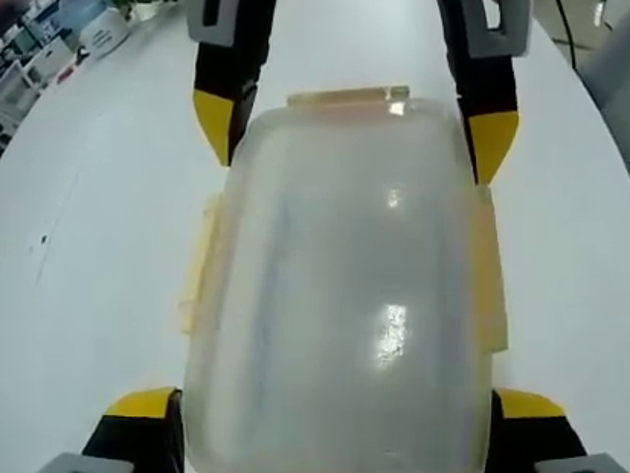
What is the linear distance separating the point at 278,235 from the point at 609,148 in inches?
10.69

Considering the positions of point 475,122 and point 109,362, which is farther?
point 109,362

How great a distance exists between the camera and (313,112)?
186 mm

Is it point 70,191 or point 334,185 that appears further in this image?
point 70,191

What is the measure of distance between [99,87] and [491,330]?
0.655 meters

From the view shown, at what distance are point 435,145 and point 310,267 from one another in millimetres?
96

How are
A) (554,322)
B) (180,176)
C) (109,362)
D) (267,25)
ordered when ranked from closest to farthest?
(267,25) < (554,322) < (109,362) < (180,176)

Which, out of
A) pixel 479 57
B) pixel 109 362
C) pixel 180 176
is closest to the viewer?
pixel 479 57

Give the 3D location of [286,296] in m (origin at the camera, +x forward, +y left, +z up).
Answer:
(0.153, 0.014, -0.029)

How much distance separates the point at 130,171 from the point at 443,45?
341mm

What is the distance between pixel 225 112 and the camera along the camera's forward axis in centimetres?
13.4

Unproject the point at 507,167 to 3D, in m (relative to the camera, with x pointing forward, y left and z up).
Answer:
(0.192, -0.132, 0.049)

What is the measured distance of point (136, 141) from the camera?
31.0 cm

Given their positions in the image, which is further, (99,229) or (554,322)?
(99,229)

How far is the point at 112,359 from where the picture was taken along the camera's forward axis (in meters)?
0.199

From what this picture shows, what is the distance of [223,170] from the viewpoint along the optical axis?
249mm

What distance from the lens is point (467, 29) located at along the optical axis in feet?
0.277

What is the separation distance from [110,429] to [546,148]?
29.3 cm

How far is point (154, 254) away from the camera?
0.229m

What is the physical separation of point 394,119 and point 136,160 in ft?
0.849

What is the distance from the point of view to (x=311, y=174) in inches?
6.95

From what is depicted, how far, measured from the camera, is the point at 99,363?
200 millimetres

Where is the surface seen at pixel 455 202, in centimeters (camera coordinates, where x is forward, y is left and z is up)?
(15.5, -7.2, 1.8)
